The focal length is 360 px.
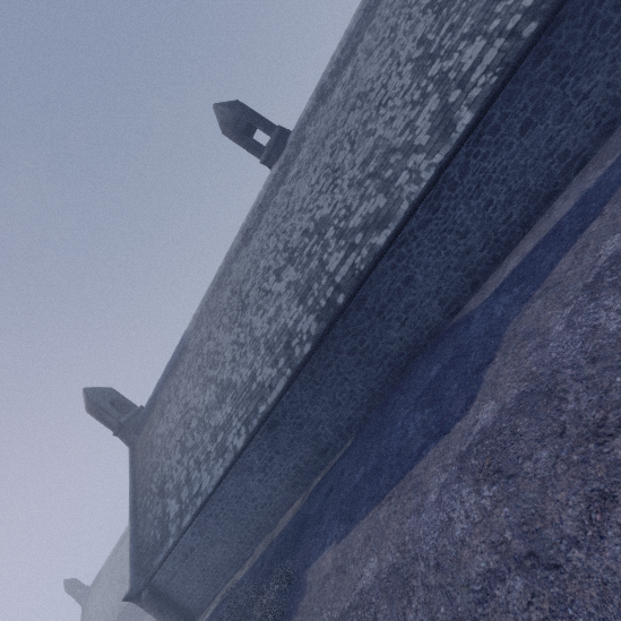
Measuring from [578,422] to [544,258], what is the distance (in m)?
4.55

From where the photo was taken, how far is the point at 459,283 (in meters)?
10.1

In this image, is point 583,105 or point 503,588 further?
point 583,105

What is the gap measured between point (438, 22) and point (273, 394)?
12.8 meters

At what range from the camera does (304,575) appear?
8.62 meters

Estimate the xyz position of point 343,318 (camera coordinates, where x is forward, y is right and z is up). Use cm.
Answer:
(1128, 103, -23)

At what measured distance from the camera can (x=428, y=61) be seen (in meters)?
10.6

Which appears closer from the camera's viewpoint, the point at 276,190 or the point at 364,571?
the point at 364,571

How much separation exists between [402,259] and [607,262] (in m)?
5.29

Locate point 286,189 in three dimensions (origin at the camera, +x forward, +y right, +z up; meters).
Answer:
(15.82, -1.03, 5.33)

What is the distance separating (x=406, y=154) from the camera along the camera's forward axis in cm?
1034

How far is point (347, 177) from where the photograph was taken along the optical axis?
12.4 metres

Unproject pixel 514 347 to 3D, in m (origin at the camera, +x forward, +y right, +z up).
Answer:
(6.42, 3.65, -0.66)

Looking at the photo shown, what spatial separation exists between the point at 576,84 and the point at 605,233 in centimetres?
471

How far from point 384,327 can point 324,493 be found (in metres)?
5.45

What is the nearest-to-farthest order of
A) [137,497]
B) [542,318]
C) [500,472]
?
[500,472], [542,318], [137,497]

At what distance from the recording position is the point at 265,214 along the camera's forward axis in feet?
55.3

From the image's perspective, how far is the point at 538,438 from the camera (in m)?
4.53

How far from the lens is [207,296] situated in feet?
64.0

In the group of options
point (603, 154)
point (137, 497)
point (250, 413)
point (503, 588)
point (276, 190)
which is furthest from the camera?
point (137, 497)

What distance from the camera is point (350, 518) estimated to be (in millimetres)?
8284

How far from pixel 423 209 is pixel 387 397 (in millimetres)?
5817

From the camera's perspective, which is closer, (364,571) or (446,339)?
(364,571)
